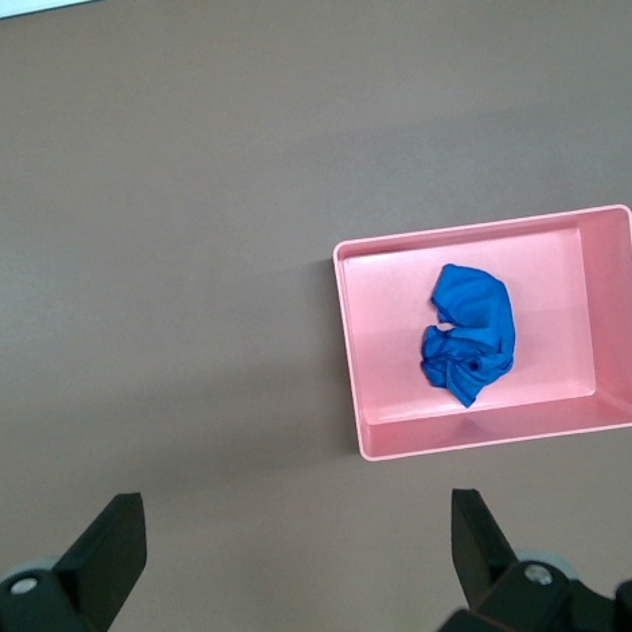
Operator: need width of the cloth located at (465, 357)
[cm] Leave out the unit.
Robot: 10.6
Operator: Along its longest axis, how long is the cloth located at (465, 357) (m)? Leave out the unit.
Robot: 0.160
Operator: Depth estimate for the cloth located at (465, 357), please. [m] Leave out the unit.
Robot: 0.624
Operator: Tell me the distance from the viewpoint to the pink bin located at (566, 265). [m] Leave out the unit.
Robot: 0.653
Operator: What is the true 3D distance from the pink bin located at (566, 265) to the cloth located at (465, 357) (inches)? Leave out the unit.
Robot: 7.0
